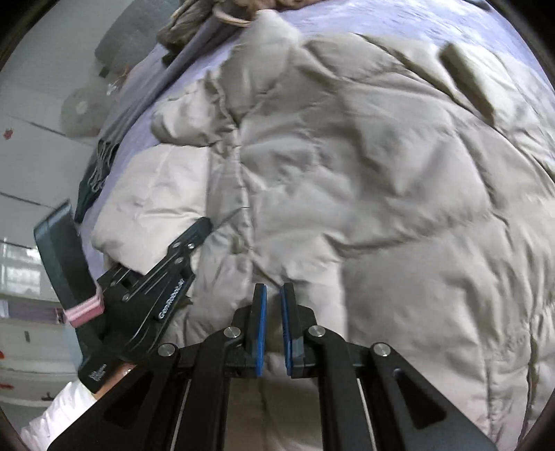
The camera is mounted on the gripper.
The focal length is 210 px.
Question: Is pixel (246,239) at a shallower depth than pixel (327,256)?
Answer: no

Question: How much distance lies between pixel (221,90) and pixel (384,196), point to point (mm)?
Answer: 171 mm

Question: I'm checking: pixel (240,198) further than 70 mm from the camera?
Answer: yes

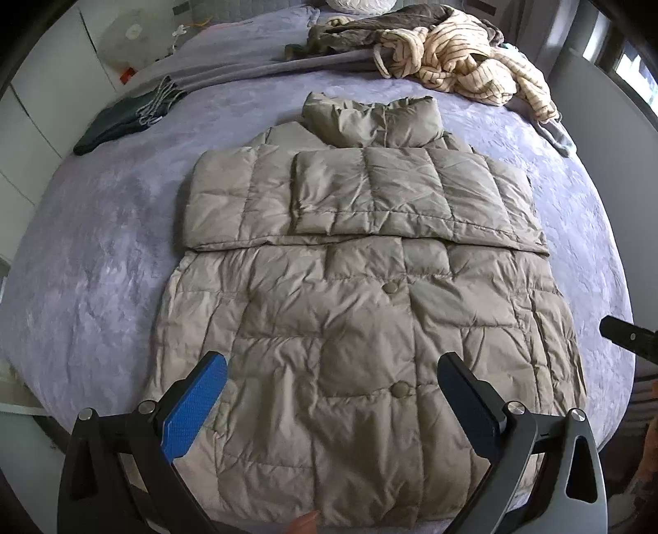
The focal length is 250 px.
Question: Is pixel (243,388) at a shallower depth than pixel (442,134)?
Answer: yes

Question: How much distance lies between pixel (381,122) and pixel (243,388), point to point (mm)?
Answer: 431 mm

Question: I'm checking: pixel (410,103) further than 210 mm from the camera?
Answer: yes

